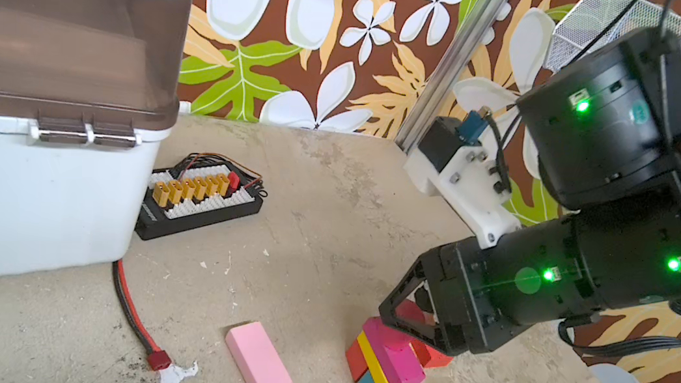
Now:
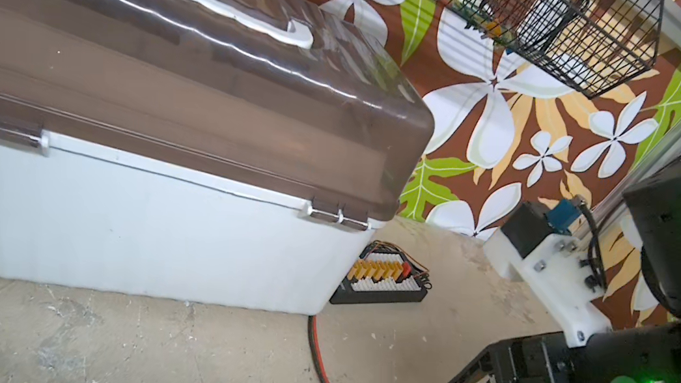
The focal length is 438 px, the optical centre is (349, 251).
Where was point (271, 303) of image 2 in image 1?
[49, 260]
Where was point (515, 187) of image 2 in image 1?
[347, 67]
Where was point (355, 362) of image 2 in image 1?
[182, 300]
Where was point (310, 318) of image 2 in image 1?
[115, 264]
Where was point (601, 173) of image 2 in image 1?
[429, 40]
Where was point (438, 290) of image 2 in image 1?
[276, 196]
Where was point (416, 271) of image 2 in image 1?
[248, 180]
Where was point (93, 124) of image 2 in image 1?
out of view
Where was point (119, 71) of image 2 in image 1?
out of view
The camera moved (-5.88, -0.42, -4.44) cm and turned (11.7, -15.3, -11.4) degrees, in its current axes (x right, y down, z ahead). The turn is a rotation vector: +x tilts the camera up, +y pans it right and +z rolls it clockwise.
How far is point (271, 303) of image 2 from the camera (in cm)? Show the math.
Same point in image 1: (49, 260)
Lens distortion: small
Without the rotation = (49, 260) rotated by (-11.7, 15.3, 11.4) degrees = (190, 302)
Parallax in x = 190 - 271 = -81 px
Pixels from centre = 190 - 349 = -159 px
Depth = (focal length * move right - pixels from centre * move ahead) / parallax = (438 * (-5.88) - (-159) * (-4.44)) / (-81) = (-2575.44 - 705.96) / (-81) = -3281.4 / (-81) = 40.5 cm
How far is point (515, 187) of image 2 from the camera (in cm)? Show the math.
Same point in image 1: (347, 67)
Lens distortion: small, but non-square pixels can throw off triangulation
Estimated depth: about 75.4 cm
